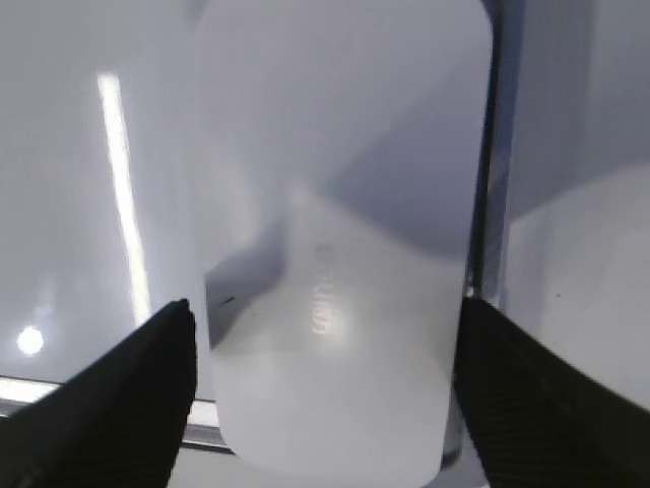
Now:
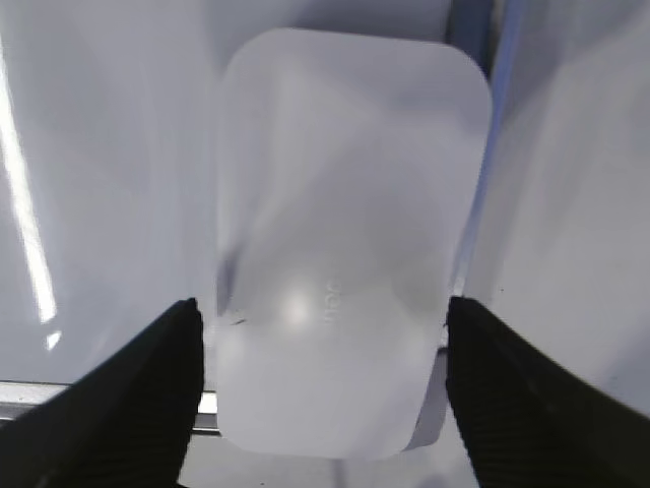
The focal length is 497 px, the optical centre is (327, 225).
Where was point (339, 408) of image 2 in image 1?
[350, 420]
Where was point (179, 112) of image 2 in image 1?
[187, 96]
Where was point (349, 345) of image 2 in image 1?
[355, 338]
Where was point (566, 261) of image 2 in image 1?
[636, 260]
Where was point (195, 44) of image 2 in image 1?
[199, 24]
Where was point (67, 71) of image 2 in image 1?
[86, 63]
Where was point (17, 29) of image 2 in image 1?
[44, 26]
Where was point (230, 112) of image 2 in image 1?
[210, 67]
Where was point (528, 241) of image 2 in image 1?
[585, 234]
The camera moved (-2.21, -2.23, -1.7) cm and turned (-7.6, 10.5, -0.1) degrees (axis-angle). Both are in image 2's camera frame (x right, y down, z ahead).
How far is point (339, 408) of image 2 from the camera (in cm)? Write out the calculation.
Same point in image 1: (350, 420)
Lens distortion: small
Corrected for the turn = (350, 420) rotated by (7.6, -10.5, 0.1) degrees = (259, 348)
Parallax in x = 259 - 339 = -80 px
Pixels from centre = 259 - 327 = -68 px
Depth = (focal length · move right - pixels from centre · move ahead) / parallax = (497 · (-2.21) - (-68) · (-1.7)) / (-80) = (-1098.37 - 115.6) / (-80) = -1213.97 / (-80) = 15.2 cm
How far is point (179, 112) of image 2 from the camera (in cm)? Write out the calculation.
Same point in image 1: (187, 96)
Lens distortion: small
Corrected for the turn = (187, 96) rotated by (7.6, -10.5, 0.1) degrees = (73, 9)
Parallax in x = 73 - 179 = -106 px
Pixels from centre = 73 - 327 = -254 px
Depth = (focal length · move right - pixels from centre · move ahead) / parallax = (497 · (-2.21) - (-254) · (-1.7)) / (-106) = (-1098.37 - 431.8) / (-106) = -1530.17 / (-106) = 14.4 cm
